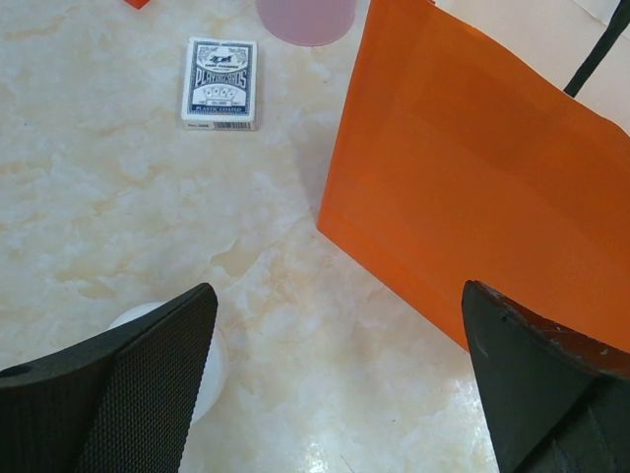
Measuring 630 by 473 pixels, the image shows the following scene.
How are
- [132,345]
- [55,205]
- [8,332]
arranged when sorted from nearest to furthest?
[132,345] < [8,332] < [55,205]

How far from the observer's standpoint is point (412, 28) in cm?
14.1

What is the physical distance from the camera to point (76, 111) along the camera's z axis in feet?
1.312

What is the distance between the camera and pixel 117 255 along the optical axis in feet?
1.191

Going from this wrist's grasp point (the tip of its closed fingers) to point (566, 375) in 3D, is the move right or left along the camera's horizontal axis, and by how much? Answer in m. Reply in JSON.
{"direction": "right", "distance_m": 0.040}

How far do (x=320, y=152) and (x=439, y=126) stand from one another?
24.0 cm

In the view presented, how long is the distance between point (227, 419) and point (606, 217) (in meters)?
0.293

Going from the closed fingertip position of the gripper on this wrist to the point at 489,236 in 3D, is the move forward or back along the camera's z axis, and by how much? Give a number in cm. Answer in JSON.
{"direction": "forward", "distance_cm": 6.2}

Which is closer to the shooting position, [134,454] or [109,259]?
[134,454]

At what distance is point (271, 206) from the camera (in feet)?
1.266

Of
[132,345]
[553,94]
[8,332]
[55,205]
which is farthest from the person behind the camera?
[55,205]

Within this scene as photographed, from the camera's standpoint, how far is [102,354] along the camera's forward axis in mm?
86

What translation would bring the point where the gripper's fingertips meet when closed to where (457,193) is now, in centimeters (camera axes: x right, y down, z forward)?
(6.0, -4.0, 5.3)

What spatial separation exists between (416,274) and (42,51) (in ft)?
1.334

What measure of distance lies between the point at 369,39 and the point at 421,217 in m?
0.111

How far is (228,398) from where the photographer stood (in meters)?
0.336

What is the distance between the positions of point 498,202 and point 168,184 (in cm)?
29.2

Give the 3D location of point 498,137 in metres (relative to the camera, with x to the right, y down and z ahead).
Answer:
(0.069, -0.037, 0.156)

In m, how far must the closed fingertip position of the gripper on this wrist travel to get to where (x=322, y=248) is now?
0.229

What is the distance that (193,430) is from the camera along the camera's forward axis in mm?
327

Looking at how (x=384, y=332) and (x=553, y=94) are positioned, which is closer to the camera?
(x=553, y=94)

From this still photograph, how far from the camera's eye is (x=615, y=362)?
7.6cm

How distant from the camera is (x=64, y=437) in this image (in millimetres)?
69

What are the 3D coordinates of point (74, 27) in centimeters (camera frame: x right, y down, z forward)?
(-23.6, -20.6, 42.8)

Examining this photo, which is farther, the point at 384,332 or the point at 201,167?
the point at 201,167

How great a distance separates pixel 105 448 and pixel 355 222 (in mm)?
243

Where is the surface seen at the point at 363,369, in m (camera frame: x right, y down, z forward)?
(0.041, 0.109, 0.349)
